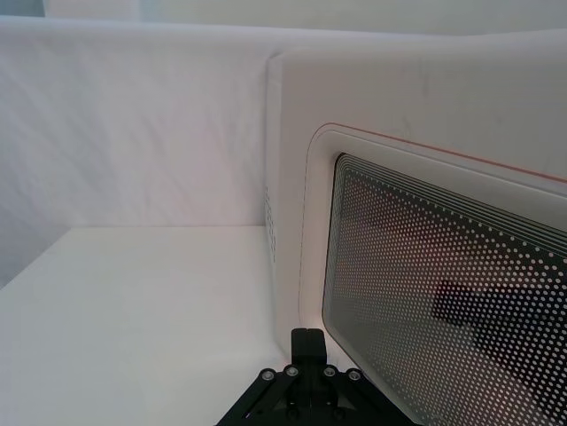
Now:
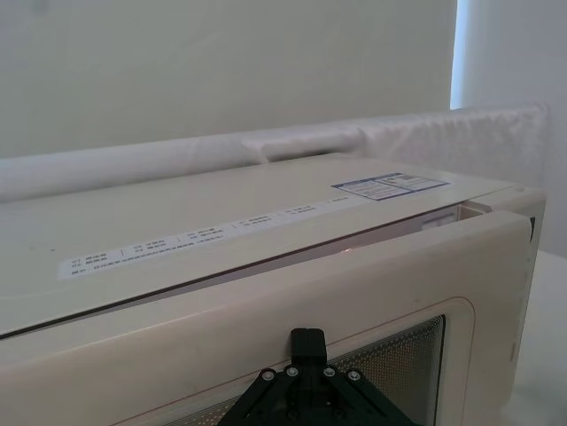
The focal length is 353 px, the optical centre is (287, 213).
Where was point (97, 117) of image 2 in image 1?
[333, 14]
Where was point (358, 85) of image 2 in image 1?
out of view
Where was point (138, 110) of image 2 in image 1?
[366, 12]
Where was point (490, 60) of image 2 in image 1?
out of view
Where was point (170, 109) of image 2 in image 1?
[391, 15]
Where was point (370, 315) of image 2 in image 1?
out of view
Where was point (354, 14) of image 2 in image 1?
out of view
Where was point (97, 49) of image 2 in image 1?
out of view
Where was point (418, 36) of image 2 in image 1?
out of view
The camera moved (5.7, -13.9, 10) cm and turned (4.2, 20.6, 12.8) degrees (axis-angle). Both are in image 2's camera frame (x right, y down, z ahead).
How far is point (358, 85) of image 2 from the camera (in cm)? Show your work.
Match in image 1: out of view, so can't triangulate
Depth by eye ≈ 69.9 cm
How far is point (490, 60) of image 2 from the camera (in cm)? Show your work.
Match in image 1: out of view, so can't triangulate
Depth by eye ≈ 84.0 cm
